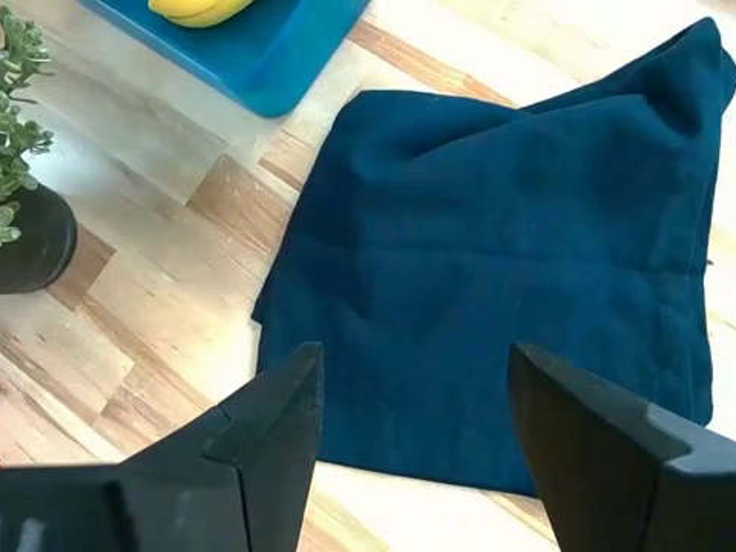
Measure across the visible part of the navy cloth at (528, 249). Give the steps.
Real size ≈ 21.5 cm
Edges: (286, 230), (704, 264)
Size in the image = √((704 − 286)² + (264 − 230)²) = 419 px
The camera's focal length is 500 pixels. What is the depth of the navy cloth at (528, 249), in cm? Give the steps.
Distance = focal length × real size / size in the image = 500 × 21.5 / 419 = 25.7 cm
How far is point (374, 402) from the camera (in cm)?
26.0
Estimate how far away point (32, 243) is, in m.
0.26
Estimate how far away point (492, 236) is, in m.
0.25
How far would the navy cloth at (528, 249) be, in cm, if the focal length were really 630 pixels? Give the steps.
Distance = focal length × real size / size in the image = 630 × 21.5 / 419 = 32.3 cm
